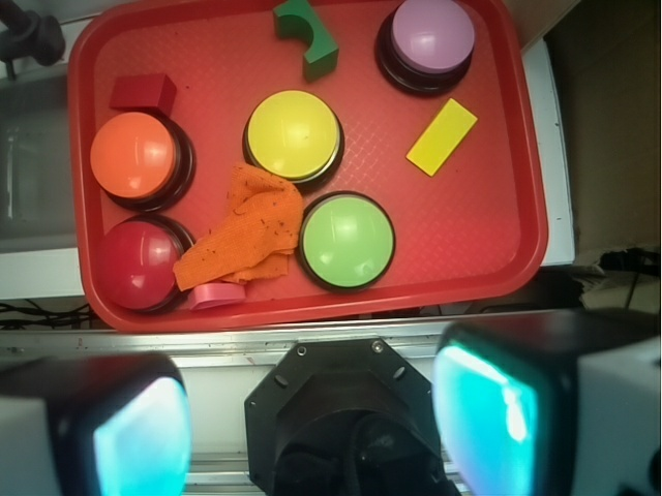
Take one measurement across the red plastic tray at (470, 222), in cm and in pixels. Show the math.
Real span ≈ 40.9 cm
Opposite edges: (74, 172), (535, 142)
Apparent span = √((535 - 74)² + (172 - 142)²) = 462 px
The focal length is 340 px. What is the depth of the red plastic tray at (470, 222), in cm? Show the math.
Depth = focal length · real span / apparent span = 340 · 40.9 / 462 = 30.1 cm
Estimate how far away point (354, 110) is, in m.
0.306
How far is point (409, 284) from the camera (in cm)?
30.2
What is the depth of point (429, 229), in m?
0.303
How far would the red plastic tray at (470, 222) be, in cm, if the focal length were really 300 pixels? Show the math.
Depth = focal length · real span / apparent span = 300 · 40.9 / 462 = 26.6 cm
